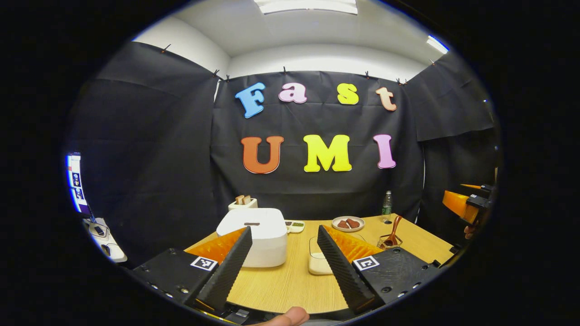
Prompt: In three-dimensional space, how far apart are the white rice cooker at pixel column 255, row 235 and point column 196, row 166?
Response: about 0.759 metres

